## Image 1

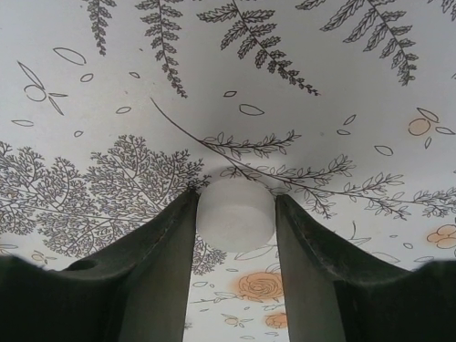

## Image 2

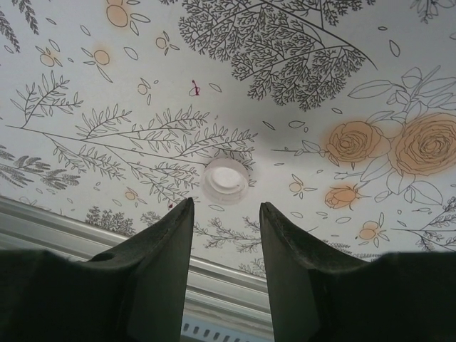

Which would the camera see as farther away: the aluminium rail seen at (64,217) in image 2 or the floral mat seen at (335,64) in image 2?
That's the aluminium rail.
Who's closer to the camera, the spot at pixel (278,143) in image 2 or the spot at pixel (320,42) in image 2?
The spot at pixel (320,42) in image 2 is the nearer one.
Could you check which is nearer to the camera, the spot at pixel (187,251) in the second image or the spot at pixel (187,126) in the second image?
That's the spot at pixel (187,251) in the second image.
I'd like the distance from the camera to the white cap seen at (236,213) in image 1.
138 millimeters.
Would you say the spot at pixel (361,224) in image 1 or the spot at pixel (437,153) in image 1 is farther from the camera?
The spot at pixel (361,224) in image 1 is farther.
